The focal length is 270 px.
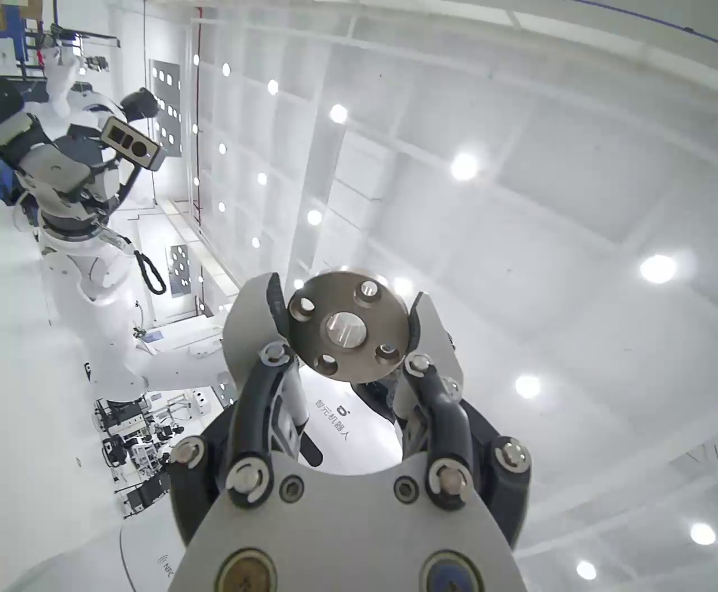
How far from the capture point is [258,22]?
468.9 cm

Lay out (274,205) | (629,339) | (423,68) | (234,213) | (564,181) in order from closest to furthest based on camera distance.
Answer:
(629,339)
(564,181)
(423,68)
(274,205)
(234,213)

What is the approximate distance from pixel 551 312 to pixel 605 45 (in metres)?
2.696

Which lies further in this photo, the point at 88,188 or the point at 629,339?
the point at 629,339

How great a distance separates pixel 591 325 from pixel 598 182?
1.509 m

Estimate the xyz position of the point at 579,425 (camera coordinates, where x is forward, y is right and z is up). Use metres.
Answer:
(2.951, 2.684, -1.439)

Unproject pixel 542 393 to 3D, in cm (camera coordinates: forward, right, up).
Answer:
(331.0, 245.7, -116.0)

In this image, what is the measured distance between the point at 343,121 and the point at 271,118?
5.955 ft

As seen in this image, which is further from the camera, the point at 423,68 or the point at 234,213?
the point at 234,213

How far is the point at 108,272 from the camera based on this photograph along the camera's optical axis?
36.5cm

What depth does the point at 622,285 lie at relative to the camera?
258.5 centimetres

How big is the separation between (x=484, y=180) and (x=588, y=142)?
1060 mm

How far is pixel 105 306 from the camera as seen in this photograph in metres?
0.392

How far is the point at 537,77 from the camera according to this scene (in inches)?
104.23

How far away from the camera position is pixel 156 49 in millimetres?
5231

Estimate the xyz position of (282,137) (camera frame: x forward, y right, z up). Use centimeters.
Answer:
(516.1, -129.5, 324.0)

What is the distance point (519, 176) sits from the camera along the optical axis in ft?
9.994

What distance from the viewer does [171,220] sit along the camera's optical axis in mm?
6684

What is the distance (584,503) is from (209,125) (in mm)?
9916

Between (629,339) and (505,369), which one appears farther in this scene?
(505,369)

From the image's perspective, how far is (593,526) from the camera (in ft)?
9.562

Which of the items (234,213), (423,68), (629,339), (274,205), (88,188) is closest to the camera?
(88,188)

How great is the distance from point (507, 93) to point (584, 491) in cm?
478.6
